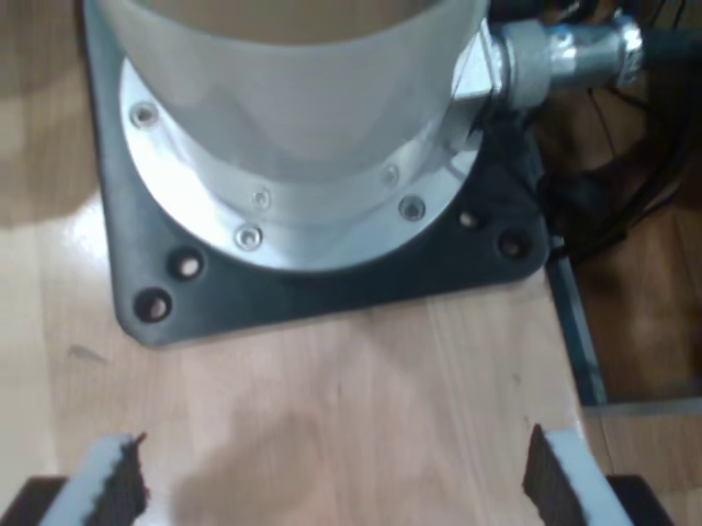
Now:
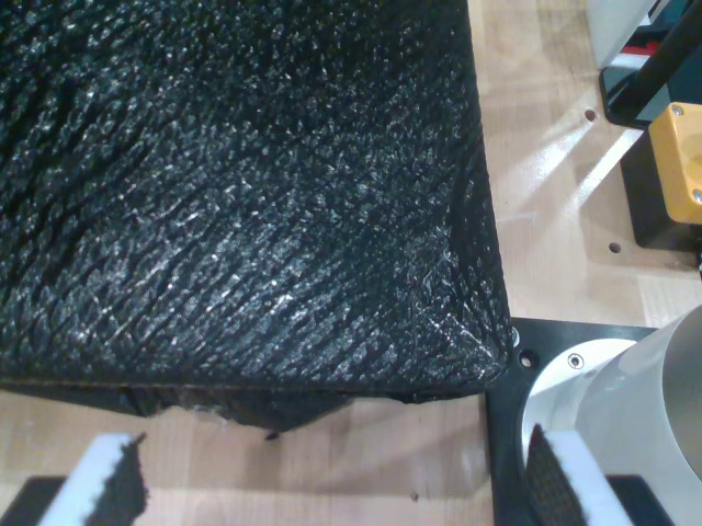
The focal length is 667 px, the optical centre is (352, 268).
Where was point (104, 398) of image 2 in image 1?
out of view
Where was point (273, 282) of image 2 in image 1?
out of view
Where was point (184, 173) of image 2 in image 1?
out of view
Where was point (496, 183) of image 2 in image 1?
out of view
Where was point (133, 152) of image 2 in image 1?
out of view
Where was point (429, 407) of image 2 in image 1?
[6, 106]
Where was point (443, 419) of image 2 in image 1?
[29, 118]
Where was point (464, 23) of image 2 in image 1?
out of view
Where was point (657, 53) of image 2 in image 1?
out of view
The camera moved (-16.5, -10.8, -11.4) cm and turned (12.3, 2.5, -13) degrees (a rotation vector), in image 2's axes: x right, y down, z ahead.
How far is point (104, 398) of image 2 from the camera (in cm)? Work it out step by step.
Match in image 1: out of view, so can't triangulate
Depth ~ 32.5 cm
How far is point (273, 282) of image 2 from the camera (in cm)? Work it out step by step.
Match in image 1: out of view, so can't triangulate
Depth ~ 27.2 cm
